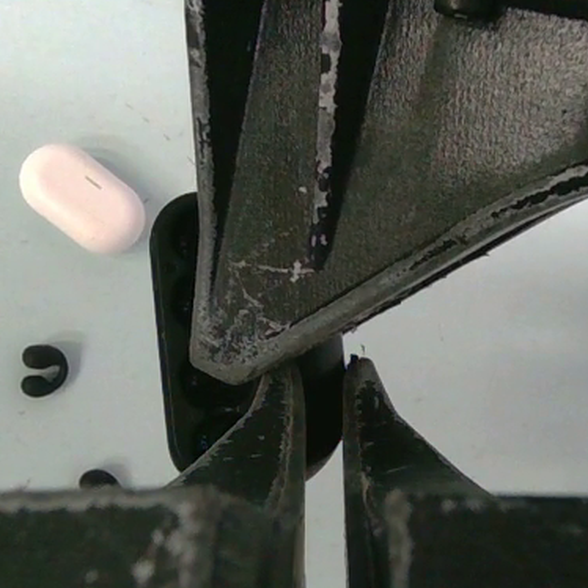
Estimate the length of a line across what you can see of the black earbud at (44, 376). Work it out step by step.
True size ~ 2.5 cm
Opposite edges: (44, 345), (44, 395)
Apparent size = 395 - 345 = 50 px
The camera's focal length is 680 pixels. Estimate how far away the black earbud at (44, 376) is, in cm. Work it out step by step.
Depth = focal length * true size / apparent size = 680 * 2.5 / 50 = 34.0 cm
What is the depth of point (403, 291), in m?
0.104
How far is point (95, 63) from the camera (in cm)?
37.7
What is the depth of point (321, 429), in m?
0.100
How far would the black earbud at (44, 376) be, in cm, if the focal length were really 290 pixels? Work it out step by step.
Depth = focal length * true size / apparent size = 290 * 2.5 / 50 = 14.5 cm
